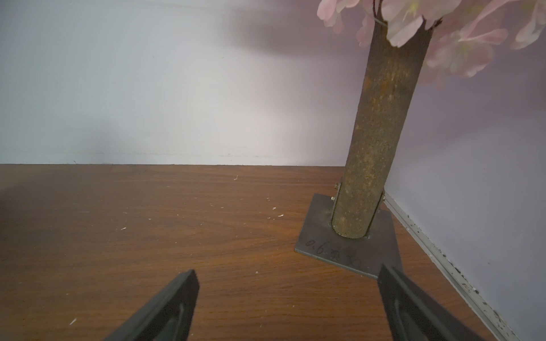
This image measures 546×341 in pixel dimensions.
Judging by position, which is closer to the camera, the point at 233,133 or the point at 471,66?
the point at 471,66

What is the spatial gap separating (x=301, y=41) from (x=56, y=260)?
0.513 metres

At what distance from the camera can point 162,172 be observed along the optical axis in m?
0.461

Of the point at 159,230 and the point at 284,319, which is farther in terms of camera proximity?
the point at 159,230

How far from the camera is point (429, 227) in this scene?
0.367 meters

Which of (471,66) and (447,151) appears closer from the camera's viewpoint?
(471,66)

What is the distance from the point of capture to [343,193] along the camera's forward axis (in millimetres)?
285

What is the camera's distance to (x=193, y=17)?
0.356m

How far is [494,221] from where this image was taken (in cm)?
26.9

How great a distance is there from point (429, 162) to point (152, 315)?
463mm

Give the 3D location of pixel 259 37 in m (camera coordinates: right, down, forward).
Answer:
(-0.044, -0.249, 0.380)

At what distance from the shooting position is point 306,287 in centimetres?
23.8

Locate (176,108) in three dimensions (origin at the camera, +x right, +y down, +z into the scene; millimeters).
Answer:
(-233, -130, 422)

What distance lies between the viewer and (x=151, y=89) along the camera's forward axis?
40.0cm

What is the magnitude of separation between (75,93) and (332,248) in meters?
0.572

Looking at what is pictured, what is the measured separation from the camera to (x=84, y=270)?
0.800ft

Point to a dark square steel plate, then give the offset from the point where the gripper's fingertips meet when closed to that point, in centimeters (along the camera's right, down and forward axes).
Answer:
(339, 248), offset (8.8, 5.7, 19.5)

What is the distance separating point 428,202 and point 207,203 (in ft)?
1.411
